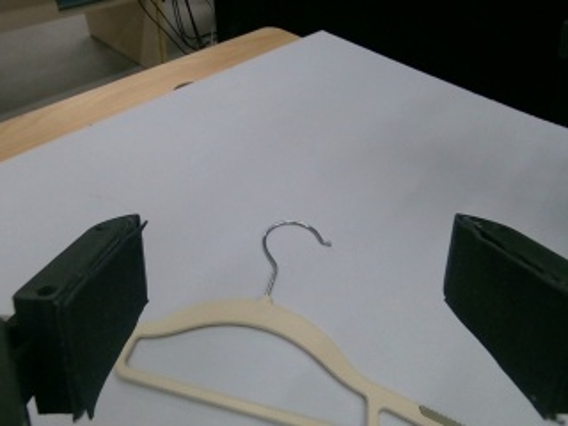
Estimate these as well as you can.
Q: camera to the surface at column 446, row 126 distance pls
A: 44.7 centimeters
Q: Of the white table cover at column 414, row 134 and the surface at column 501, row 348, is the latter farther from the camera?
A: nope
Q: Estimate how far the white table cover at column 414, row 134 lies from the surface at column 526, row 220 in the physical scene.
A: 14.0 centimeters
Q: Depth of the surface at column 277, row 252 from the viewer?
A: 29.4 centimeters
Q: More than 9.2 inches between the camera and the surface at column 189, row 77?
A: yep
